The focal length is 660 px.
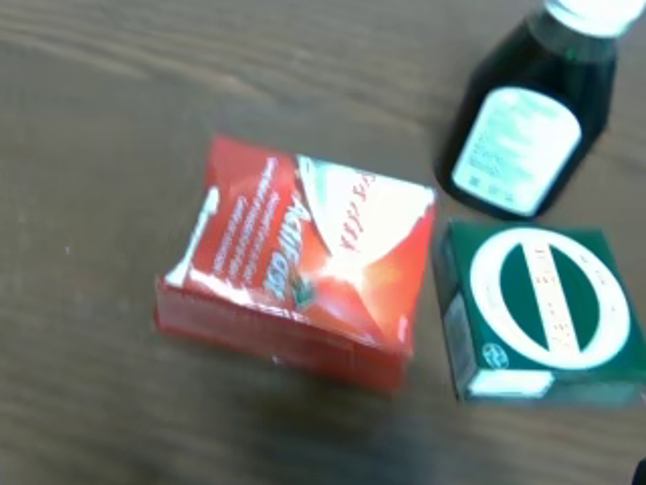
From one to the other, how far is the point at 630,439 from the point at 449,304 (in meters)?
0.08

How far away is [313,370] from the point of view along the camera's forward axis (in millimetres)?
224

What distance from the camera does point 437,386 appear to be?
231 mm

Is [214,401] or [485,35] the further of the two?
[485,35]

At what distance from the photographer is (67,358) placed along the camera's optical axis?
21.6 cm

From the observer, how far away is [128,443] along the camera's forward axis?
0.664 ft

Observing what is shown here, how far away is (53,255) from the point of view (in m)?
0.24

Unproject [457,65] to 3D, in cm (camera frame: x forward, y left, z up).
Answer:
(34.1, -6.8, 9.0)

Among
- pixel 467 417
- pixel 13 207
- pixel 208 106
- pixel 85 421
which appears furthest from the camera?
pixel 208 106

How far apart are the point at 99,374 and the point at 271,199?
0.08 meters

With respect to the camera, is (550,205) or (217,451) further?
(550,205)

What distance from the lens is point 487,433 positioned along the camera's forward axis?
0.22 m

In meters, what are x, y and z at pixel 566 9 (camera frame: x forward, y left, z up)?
(0.214, -0.077, 0.074)

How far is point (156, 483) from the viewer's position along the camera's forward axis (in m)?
0.20

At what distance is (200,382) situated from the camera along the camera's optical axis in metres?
0.22

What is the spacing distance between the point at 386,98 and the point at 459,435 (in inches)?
6.54

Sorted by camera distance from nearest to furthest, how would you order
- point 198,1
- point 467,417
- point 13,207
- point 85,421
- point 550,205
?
point 85,421
point 467,417
point 13,207
point 550,205
point 198,1

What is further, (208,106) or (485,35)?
(485,35)

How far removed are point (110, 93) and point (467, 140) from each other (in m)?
0.16

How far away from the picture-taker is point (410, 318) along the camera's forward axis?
0.21 meters

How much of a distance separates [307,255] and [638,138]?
0.20 metres

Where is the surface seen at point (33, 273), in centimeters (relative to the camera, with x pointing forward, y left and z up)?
(23.2, 10.5, -1.1)

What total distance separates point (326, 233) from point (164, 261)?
0.213 feet
